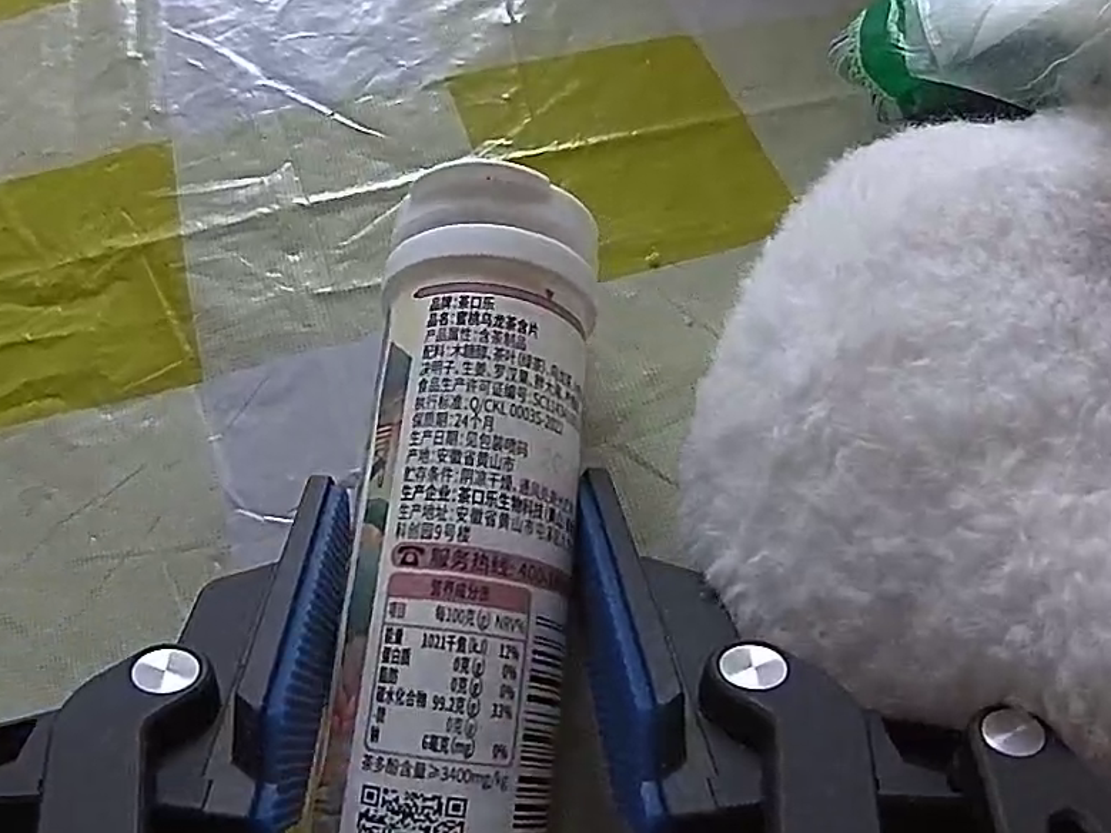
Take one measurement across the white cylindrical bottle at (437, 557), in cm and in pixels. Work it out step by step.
Physical size ≈ 2.6 cm
Opposite edges: (352, 549), (572, 572)
Size in pixels = sqrt((572 - 352)^2 + (572 - 549)^2) = 221 px
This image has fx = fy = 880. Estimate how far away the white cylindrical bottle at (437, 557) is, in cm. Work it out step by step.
Distance = focal length * physical size / size in pixels = 880 * 2.6 / 221 = 10.4 cm
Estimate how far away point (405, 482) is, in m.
0.102
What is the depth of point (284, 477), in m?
0.134
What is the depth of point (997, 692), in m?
0.066
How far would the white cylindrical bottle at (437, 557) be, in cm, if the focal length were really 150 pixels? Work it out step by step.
Distance = focal length * physical size / size in pixels = 150 * 2.6 / 221 = 1.8 cm
